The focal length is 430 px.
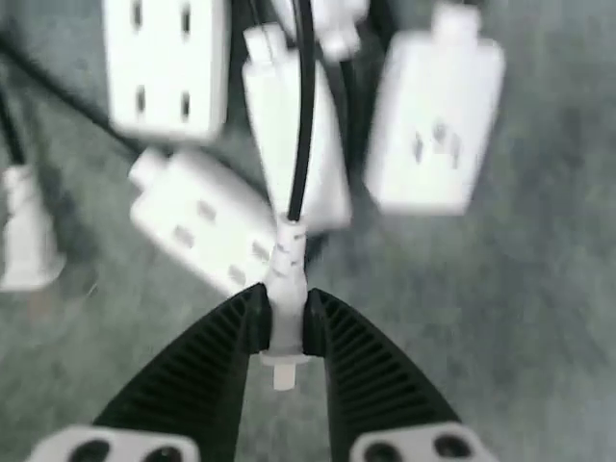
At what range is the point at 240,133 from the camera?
0.146 m

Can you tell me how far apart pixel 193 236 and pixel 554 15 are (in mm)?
136

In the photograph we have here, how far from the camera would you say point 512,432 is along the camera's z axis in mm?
225

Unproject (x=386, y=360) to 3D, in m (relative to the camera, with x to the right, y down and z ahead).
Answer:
(0.016, 0.030, 0.099)

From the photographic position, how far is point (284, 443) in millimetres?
214

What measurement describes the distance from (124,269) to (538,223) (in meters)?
0.162

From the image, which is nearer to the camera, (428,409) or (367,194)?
(428,409)

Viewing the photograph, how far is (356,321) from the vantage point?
4.49 inches

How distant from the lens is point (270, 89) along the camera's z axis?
0.122m

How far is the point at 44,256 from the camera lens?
14.6 centimetres

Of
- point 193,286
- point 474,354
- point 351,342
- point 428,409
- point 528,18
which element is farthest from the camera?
point 474,354

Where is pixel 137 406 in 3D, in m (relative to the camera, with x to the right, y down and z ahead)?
(-0.033, 0.033, 0.081)

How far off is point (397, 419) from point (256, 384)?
124mm

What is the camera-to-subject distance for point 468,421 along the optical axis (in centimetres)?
21.8

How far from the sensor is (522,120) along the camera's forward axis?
0.502ft

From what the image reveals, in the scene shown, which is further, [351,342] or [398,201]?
[398,201]

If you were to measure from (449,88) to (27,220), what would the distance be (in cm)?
13.8
